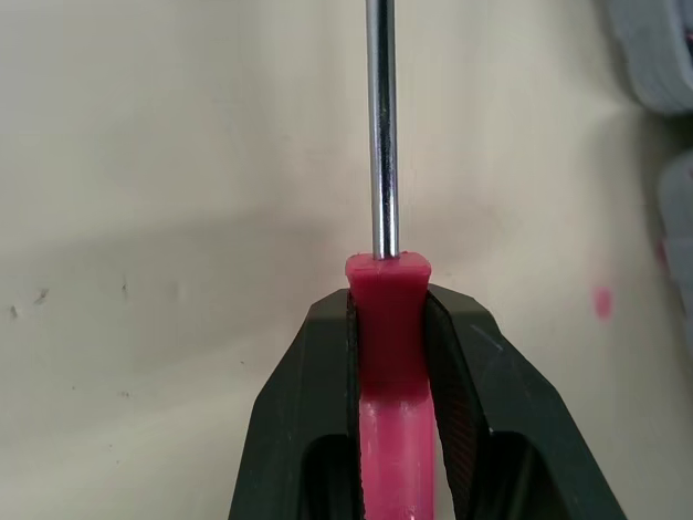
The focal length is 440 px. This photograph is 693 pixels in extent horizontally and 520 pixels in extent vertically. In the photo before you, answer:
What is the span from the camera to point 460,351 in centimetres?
7.1

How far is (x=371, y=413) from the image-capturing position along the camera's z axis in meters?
0.095

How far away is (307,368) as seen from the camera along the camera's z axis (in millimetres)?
68

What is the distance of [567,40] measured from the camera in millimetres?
138

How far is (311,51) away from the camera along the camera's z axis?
115mm

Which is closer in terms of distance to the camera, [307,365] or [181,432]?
[307,365]

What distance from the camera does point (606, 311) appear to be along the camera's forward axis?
0.450 ft

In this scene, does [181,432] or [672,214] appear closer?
[181,432]

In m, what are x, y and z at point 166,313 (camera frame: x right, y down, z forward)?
(-0.044, 0.013, 0.107)

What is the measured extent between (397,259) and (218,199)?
0.159ft

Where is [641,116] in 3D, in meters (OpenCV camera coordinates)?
(0.099, -0.048, 0.143)

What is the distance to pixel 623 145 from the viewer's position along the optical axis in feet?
0.463

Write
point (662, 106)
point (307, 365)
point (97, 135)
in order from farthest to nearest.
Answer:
point (662, 106) → point (97, 135) → point (307, 365)

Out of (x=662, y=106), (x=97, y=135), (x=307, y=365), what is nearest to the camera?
(x=307, y=365)

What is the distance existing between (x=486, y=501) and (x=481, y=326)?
27 mm

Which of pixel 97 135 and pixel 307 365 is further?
pixel 97 135

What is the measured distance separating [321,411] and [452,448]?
0.026 meters

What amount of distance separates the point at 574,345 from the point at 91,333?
136 mm

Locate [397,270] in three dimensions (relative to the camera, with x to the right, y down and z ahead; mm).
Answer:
(10, 2, 88)

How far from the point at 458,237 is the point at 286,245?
0.164ft

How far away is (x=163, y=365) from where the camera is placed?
10.6 centimetres

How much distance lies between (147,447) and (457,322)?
81mm

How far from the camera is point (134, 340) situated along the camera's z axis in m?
0.105
